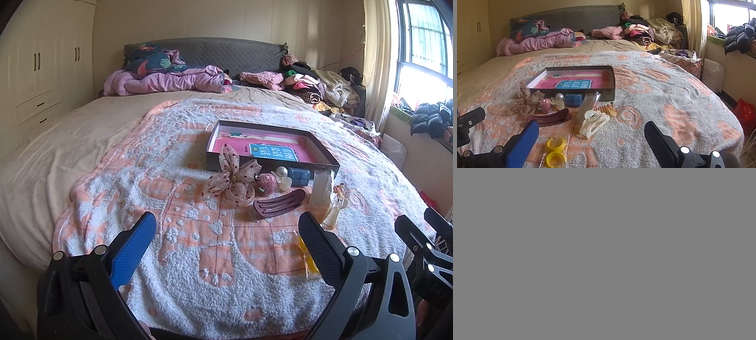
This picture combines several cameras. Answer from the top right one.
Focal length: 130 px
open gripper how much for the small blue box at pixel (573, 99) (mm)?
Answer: 45 millimeters
